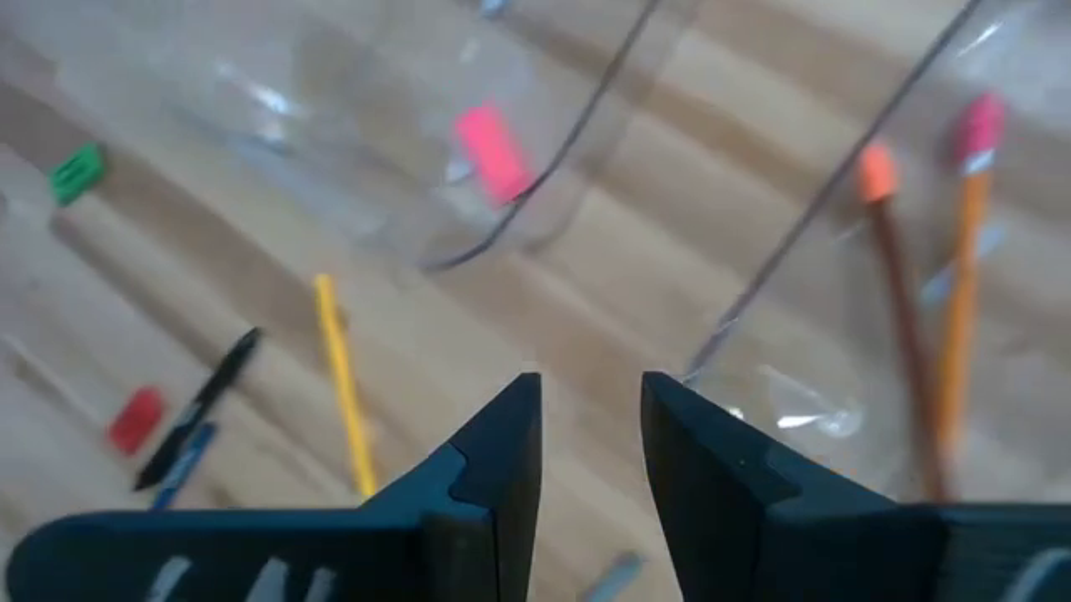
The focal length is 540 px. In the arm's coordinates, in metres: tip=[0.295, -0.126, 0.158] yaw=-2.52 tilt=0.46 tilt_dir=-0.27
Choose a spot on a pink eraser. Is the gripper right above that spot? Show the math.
Pink eraser: pixel (481, 127)
Where the gripper would land: (667, 338)
Error right in the picture ~ -0.099 m
Error up in the picture ~ 0.113 m
Picture right, in the arm's axes = (cos(yaw), sin(yaw)) = (cos(-2.52), sin(-2.52)) = (-0.813, -0.582)
Picture up, in the arm's axes = (-sin(yaw), cos(yaw)) = (0.582, -0.813)
Move = error right * picture right + error up * picture up = -0.099 * (-0.813, -0.582) + 0.113 * (0.582, -0.813) = (0.146, -0.034) m
Goal = tip + move = (0.295, -0.126) + (0.146, -0.034) = (0.441, -0.160) m
Length of the move = sqrt(0.146**2 + (-0.034)**2) = 0.150 m
Lined up (within 0.02 m)? 0.150 >= 0.02, so no
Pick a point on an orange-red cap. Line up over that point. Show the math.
Orange-red cap: pixel (876, 166)
Where the gripper would land: (667, 338)
Error right in the picture ~ 0.090 m
Error up in the picture ~ 0.078 m
Picture right, in the arm's axes = (cos(yaw), sin(yaw)) = (cos(-2.52), sin(-2.52)) = (-0.813, -0.582)
Picture up, in the arm's axes = (-sin(yaw), cos(yaw)) = (0.582, -0.813)
Move = error right * picture right + error up * picture up = 0.090 * (-0.813, -0.582) + 0.078 * (0.582, -0.813) = (-0.028, -0.116) m
Goal = tip + move = (0.295, -0.126) + (-0.028, -0.116) = (0.267, -0.242) m
Length of the move = sqrt((-0.028)**2 + (-0.116)**2) = 0.119 m
Lined up already (within 0.02 m)? 0.119 >= 0.02, so no
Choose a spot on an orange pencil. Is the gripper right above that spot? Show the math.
Orange pencil: pixel (983, 117)
Where the gripper would land: (667, 338)
Error right in the picture ~ 0.133 m
Error up in the picture ~ 0.099 m
Picture right, in the arm's axes = (cos(yaw), sin(yaw)) = (cos(-2.52), sin(-2.52)) = (-0.813, -0.582)
Picture up, in the arm's axes = (-sin(yaw), cos(yaw)) = (0.582, -0.813)
Move = error right * picture right + error up * picture up = 0.133 * (-0.813, -0.582) + 0.099 * (0.582, -0.813) = (-0.051, -0.158) m
Goal = tip + move = (0.295, -0.126) + (-0.051, -0.158) = (0.244, -0.284) m
Length of the move = sqrt((-0.051)**2 + (-0.158)**2) = 0.166 m
Lined up (within 0.02 m)? 0.166 >= 0.02, so no
